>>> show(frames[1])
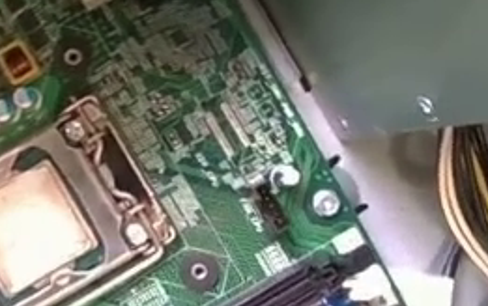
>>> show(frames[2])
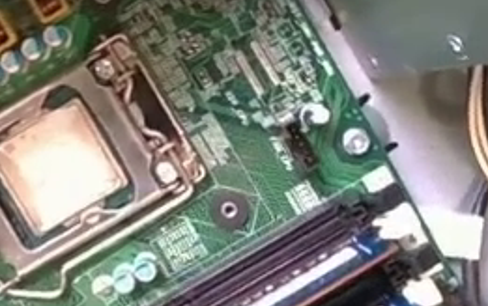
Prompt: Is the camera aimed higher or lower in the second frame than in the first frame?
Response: Lower.

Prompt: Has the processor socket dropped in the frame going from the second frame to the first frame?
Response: Yes.

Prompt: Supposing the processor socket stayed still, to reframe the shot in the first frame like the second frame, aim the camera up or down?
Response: Down.

